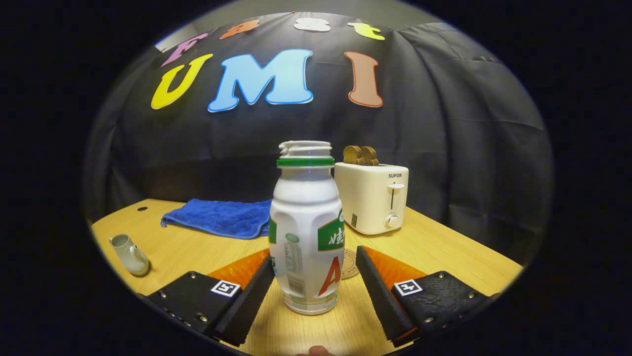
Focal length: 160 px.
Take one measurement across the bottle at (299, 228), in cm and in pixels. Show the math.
Physical size ≈ 4.9 cm
Endpoints: (268, 228), (344, 228)
Size in pixels = 344 − 268 = 76 px
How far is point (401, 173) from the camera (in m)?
0.282
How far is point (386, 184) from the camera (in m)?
0.279
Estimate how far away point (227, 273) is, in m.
0.083
